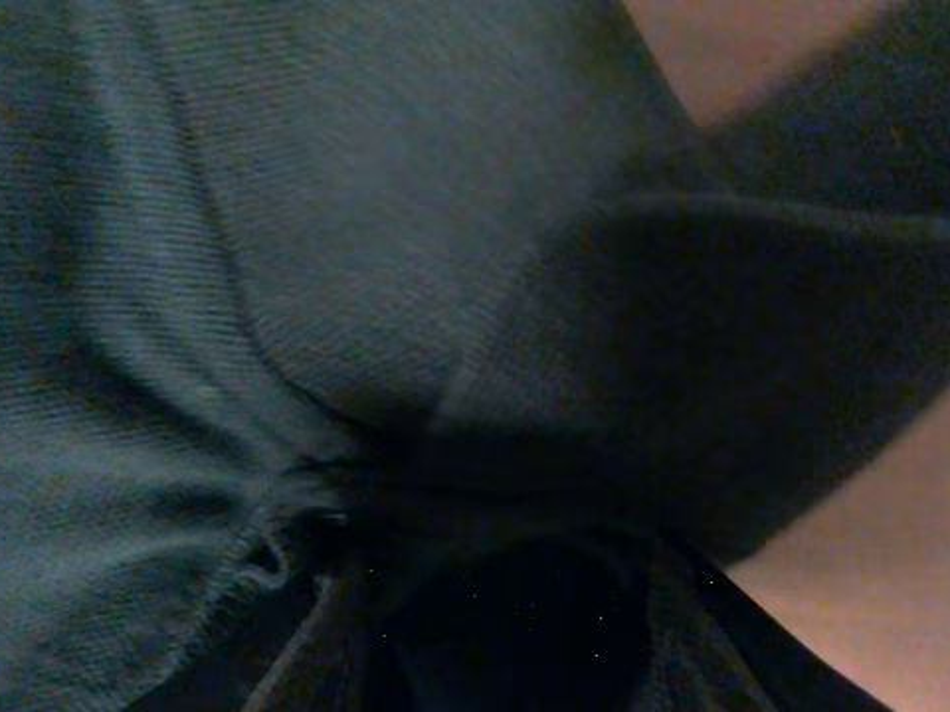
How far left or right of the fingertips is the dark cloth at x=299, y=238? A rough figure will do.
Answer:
0.04 m left, approximately.
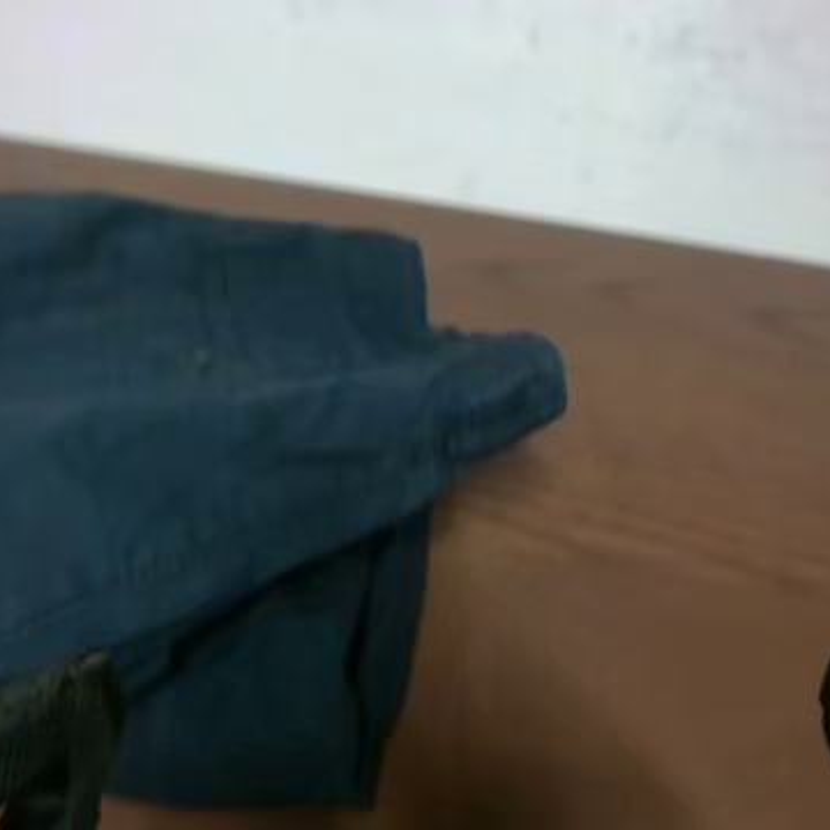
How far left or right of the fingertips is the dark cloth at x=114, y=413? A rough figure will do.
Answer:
0.10 m left, approximately.
